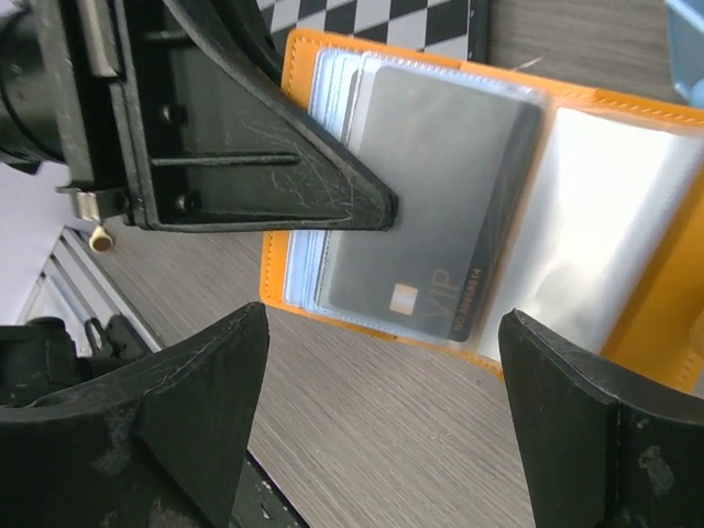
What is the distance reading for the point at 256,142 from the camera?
0.161 meters

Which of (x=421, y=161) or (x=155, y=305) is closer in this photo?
(x=421, y=161)

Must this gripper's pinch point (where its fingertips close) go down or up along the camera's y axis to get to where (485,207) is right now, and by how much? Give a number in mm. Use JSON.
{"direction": "up", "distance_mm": 36}

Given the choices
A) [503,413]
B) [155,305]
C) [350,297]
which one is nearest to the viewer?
[350,297]

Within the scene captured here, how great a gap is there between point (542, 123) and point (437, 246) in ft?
0.168

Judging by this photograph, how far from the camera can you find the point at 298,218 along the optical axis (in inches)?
6.45

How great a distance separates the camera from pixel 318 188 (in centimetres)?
15.9

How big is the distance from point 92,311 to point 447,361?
0.466 metres

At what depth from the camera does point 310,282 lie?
0.586 ft

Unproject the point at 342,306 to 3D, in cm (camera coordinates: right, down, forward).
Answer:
(-0.3, 1.6, 17.8)

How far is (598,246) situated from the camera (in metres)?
0.133

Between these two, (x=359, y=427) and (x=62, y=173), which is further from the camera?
(x=62, y=173)

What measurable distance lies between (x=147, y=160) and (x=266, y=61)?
2.14 inches

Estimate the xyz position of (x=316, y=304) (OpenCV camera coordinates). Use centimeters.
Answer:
(-1.3, 1.5, 18.0)

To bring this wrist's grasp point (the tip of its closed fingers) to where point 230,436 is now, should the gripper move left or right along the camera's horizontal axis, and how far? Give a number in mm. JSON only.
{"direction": "left", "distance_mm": 39}

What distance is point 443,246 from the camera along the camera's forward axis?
6.28 inches

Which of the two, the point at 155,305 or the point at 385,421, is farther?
the point at 155,305

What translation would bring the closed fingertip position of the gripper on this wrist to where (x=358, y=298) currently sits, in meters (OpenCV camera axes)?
(-0.007, -0.005, 0.025)

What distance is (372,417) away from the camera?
345 millimetres

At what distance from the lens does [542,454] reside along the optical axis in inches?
4.09

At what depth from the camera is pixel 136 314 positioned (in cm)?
54.9

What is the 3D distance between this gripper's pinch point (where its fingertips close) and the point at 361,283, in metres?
0.026

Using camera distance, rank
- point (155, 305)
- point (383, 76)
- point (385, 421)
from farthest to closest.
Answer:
point (155, 305), point (385, 421), point (383, 76)

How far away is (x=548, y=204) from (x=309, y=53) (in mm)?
90

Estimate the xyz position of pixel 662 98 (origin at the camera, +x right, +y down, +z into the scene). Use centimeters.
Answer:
(19.1, -10.2, 27.5)

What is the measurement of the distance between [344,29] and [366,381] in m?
0.303

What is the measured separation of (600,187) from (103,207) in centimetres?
15.3
